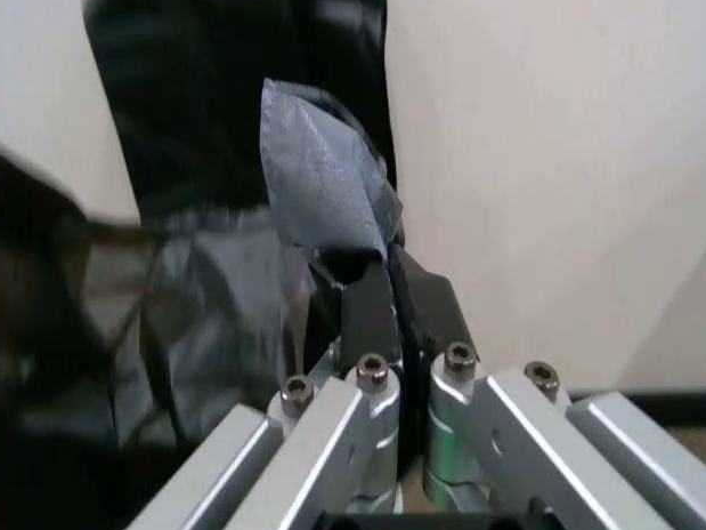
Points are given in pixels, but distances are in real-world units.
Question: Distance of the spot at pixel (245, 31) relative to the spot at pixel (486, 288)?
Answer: 35.3 cm

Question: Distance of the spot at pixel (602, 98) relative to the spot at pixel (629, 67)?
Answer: 3.0 cm

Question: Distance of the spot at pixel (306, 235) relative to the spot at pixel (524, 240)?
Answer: 37.7 cm

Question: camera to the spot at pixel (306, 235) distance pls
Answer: 14.7 cm

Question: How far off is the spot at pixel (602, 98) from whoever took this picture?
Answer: 39.1 cm

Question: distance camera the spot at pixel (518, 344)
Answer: 50.1 cm

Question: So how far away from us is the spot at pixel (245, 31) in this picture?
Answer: 35.7 cm

